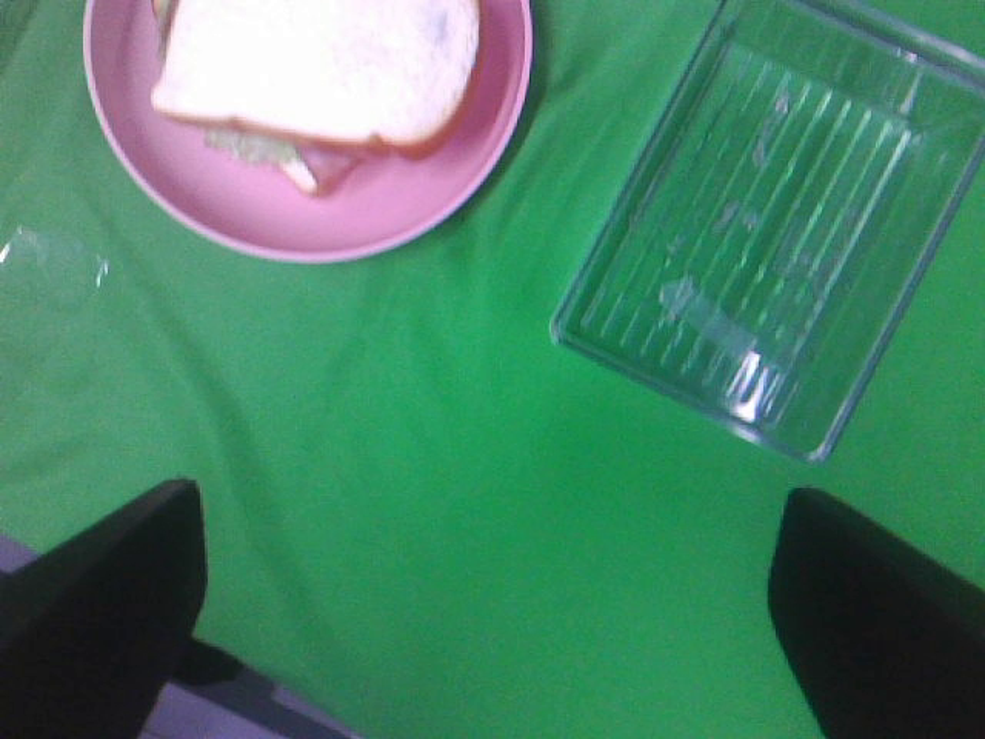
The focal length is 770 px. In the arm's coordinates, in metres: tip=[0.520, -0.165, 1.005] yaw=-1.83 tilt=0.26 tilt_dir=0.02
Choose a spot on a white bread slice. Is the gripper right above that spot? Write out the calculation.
White bread slice: at (305, 70)
Where the gripper would land: (518, 342)
Offset right in the image ≈ -0.096 m
Offset up in the image ≈ 0.124 m
Image right, in the arm's axes = (cos(yaw), sin(yaw)) = (cos(-1.83), sin(-1.83)) = (-0.256, -0.967)
Image up, in the arm's axes = (-sin(yaw), cos(yaw)) = (0.967, -0.256)
Move = offset right × image right + offset up × image up = -0.096 × (-0.256, -0.967) + 0.124 × (0.967, -0.256) = (0.144, 0.061) m
Goal = tip + move = (0.520, -0.165) + (0.144, 0.061) = (0.664, -0.104) m
Length of the move = √(0.144² + 0.061²) = 0.156 m
Lined up (within 0.02 m)? 0.156 ≥ 0.02, so no
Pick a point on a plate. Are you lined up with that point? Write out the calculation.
Plate: at (391, 199)
Where the gripper would land: (518, 342)
Offset right in the image ≈ -0.063 m
Offset up in the image ≈ 0.070 m
Image right, in the arm's axes = (cos(yaw), sin(yaw)) = (cos(-1.83), sin(-1.83)) = (-0.256, -0.967)
Image up, in the arm's axes = (-sin(yaw), cos(yaw)) = (0.967, -0.256)
Move = offset right × image right + offset up × image up = -0.063 × (-0.256, -0.967) + 0.070 × (0.967, -0.256) = (0.084, 0.043) m
Goal = tip + move = (0.520, -0.165) + (0.084, 0.043) = (0.604, -0.122) m
Length of the move = √(0.084² + 0.043²) = 0.094 m
Lined up (within 0.02 m)? 0.094 ≥ 0.02, so no
